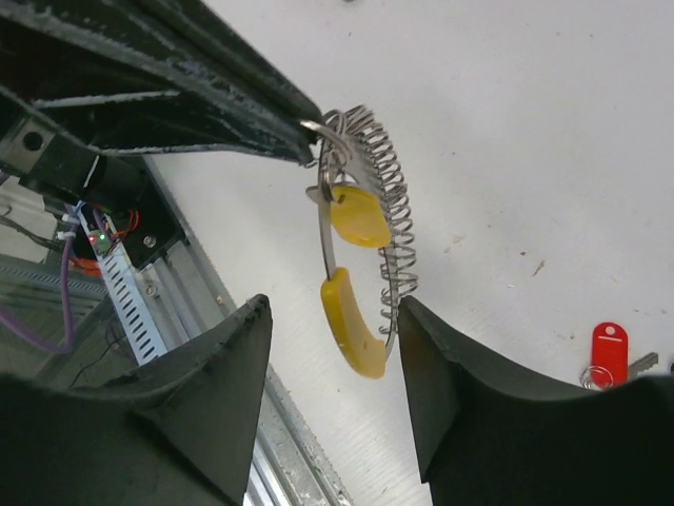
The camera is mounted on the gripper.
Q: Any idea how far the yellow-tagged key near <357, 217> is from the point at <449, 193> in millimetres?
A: 252 mm.
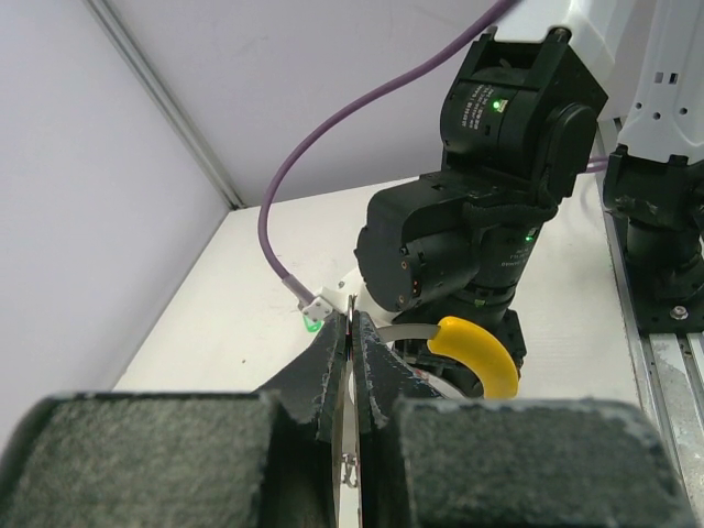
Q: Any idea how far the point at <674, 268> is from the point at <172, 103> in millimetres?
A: 862 mm.
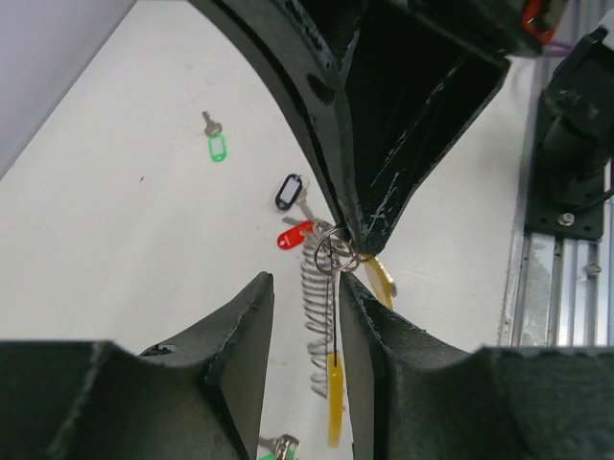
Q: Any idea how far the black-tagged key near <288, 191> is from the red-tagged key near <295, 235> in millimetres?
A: 56 mm.
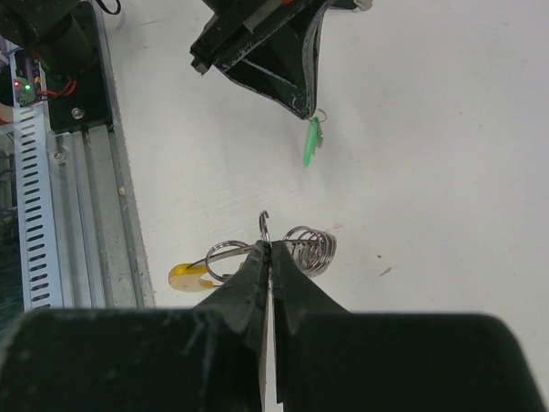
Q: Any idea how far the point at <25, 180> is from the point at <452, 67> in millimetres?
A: 534 mm.
